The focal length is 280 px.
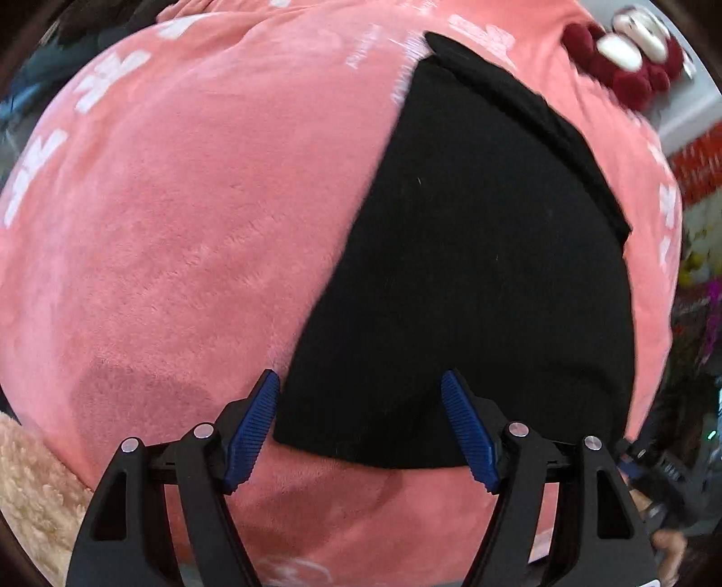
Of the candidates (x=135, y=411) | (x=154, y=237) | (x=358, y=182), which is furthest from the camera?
(x=358, y=182)

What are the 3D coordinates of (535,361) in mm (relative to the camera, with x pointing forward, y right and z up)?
(151, 110, -38)

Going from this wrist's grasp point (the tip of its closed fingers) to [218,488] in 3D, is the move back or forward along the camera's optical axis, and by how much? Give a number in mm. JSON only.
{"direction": "back", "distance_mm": 78}

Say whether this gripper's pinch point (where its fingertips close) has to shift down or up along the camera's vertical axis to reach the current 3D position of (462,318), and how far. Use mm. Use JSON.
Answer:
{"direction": "up", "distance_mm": 26}

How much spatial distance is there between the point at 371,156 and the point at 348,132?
24 mm

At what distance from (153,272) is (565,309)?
261mm

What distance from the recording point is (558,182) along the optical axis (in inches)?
7.91

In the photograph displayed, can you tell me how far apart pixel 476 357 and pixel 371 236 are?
0.09 metres

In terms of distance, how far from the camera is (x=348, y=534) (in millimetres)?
106

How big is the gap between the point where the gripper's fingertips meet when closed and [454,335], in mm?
52

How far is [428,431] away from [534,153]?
25.5cm

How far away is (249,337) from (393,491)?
0.10m

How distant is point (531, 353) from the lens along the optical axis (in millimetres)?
151

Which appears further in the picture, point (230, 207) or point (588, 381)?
point (588, 381)

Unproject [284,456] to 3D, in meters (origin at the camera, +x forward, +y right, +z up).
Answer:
(0.110, -0.036, -0.070)

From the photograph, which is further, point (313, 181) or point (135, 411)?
point (313, 181)

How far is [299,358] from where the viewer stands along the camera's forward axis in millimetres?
120

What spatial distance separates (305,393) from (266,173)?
117 millimetres

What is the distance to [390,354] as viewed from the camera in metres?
0.13

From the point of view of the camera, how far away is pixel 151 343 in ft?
0.34

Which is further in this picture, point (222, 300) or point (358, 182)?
point (358, 182)

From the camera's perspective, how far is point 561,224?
0.608 feet

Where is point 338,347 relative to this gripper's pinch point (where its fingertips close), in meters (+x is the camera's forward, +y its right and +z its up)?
(-0.005, -0.011, 0.014)

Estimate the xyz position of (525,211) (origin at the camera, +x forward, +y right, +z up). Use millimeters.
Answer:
(175, 121, 68)

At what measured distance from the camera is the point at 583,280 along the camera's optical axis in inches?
7.09

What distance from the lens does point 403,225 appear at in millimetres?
147

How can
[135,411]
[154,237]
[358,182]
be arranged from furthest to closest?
[358,182], [154,237], [135,411]
